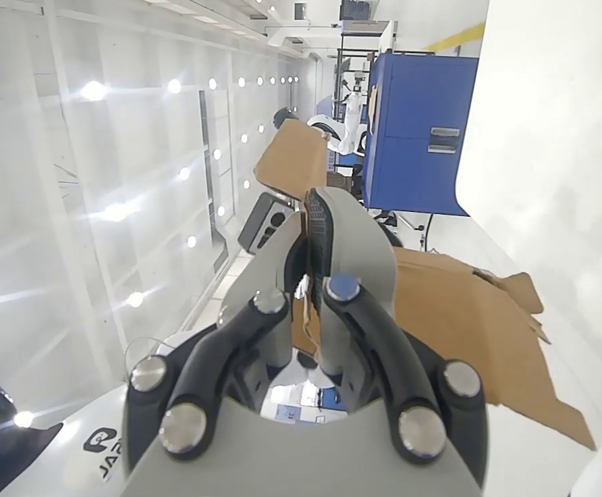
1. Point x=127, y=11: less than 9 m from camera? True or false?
True
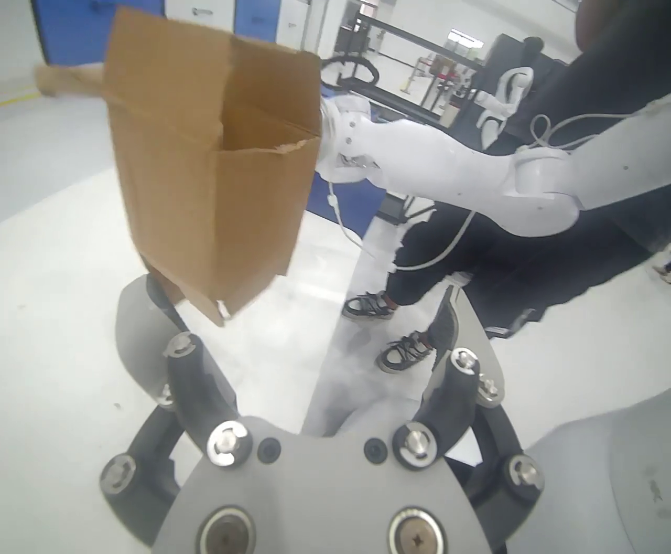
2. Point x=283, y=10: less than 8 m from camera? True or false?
True
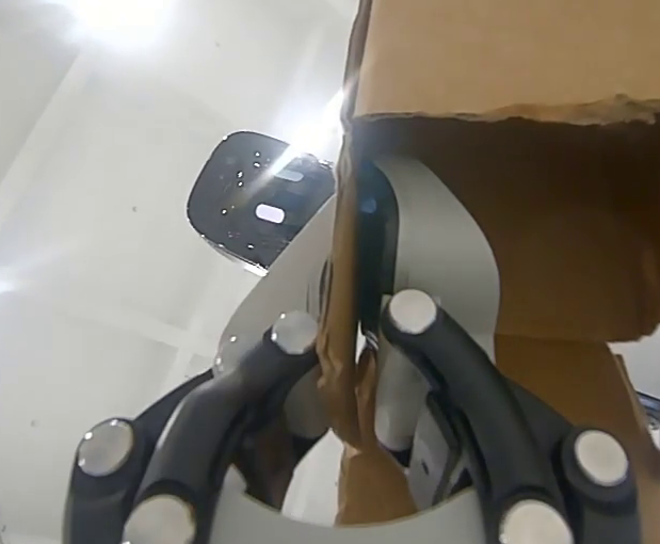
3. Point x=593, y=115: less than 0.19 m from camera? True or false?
True
